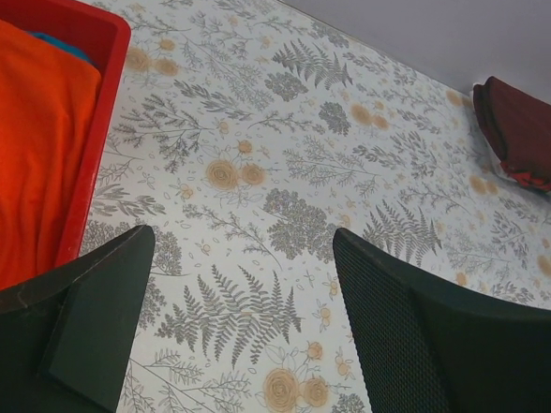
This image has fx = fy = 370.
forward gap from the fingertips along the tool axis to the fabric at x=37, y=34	27.4 centimetres
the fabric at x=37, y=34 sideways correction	20.9 centimetres to the left
